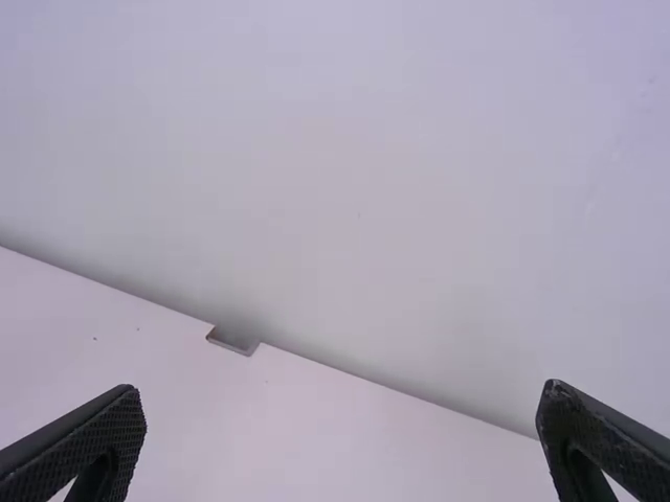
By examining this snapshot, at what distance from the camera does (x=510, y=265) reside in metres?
0.419

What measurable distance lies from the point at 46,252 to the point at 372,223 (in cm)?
51.3

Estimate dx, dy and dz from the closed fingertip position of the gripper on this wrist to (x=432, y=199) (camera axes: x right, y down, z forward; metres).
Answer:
(0.096, -0.092, 0.318)

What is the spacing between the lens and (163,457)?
1.255 ft

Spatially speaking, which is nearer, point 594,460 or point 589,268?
point 594,460

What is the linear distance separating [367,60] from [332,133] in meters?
0.076

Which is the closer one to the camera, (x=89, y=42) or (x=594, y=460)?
(x=594, y=460)

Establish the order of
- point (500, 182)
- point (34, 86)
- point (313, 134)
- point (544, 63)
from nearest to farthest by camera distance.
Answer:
point (544, 63)
point (500, 182)
point (313, 134)
point (34, 86)

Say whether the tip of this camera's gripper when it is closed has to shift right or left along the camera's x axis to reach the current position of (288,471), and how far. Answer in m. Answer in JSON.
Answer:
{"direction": "left", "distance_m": 0.047}

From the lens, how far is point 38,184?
565 mm

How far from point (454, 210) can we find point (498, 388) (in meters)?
0.232

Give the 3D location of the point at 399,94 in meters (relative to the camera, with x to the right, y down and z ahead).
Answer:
(0.058, -0.149, 0.379)

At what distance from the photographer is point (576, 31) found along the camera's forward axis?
322 mm

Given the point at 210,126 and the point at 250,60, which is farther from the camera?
the point at 210,126

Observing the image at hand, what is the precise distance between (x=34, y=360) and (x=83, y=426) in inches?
18.66

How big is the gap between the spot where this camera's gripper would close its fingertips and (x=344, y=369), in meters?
0.466

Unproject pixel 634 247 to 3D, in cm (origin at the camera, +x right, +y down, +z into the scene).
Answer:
(27.7, -0.8, 37.7)

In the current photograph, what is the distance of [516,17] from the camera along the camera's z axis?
329 mm

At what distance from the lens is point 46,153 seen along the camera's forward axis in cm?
53.7

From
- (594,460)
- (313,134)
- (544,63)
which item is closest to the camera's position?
(594,460)

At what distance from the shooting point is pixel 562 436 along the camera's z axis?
0.275ft

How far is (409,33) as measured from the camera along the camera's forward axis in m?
0.356

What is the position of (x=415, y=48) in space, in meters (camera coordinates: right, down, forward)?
(0.069, -0.183, 0.359)

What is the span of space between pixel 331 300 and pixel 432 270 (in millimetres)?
131

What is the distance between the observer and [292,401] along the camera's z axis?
469mm

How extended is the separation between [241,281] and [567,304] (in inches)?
14.95

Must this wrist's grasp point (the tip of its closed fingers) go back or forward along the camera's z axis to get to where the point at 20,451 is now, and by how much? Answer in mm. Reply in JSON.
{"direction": "back", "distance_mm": 31}
